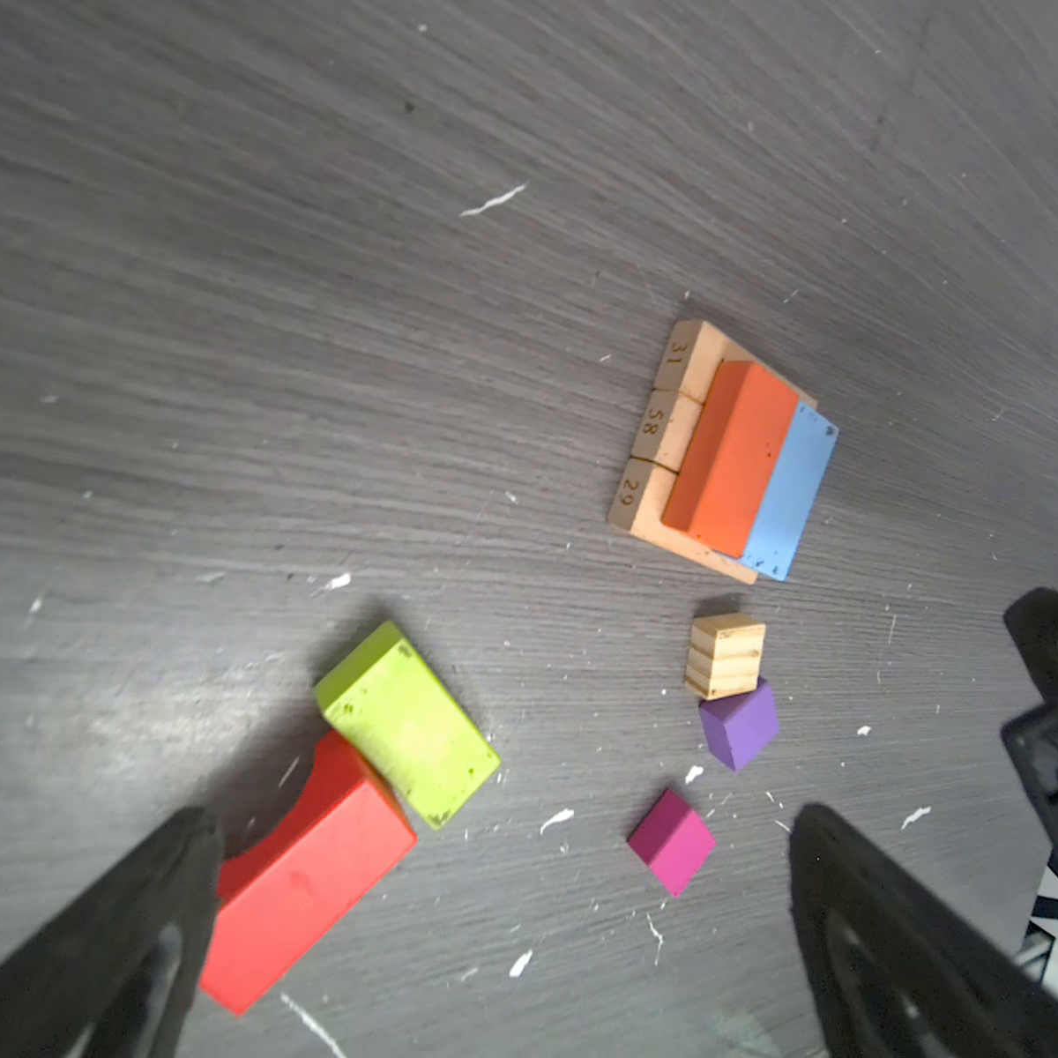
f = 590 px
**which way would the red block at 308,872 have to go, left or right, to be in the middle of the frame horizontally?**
Right.

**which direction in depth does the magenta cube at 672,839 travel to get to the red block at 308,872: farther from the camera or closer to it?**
Closer.

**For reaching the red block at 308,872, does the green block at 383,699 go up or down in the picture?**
Down.

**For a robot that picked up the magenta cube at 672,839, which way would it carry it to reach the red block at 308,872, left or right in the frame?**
Left.

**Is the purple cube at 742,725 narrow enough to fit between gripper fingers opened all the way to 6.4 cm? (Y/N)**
Y.

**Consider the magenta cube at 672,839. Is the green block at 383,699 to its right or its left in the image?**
Left.

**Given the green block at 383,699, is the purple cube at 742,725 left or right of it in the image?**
Right.

